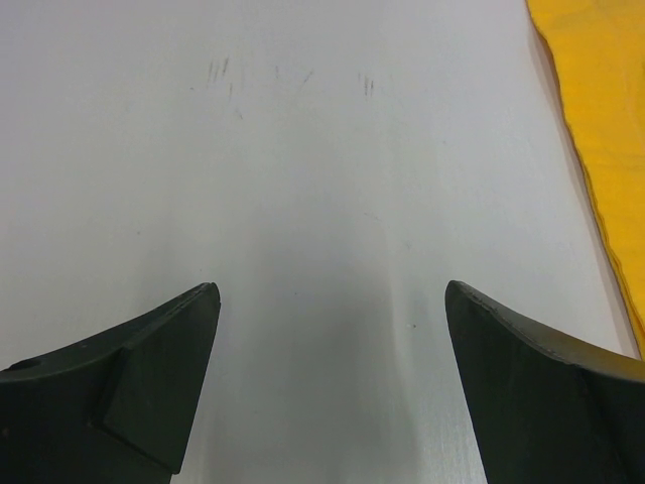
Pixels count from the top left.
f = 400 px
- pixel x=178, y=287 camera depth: 0.187 meters
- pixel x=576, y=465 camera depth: 0.071 meters
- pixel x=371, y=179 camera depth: 0.214 meters
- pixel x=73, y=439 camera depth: 0.069 meters
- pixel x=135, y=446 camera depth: 0.089 meters
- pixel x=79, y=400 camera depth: 0.070 meters
